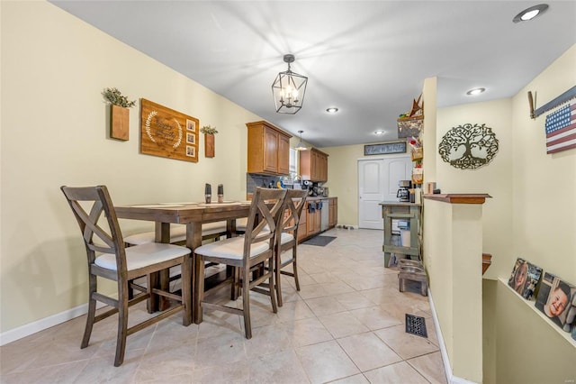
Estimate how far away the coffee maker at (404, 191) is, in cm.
369.1
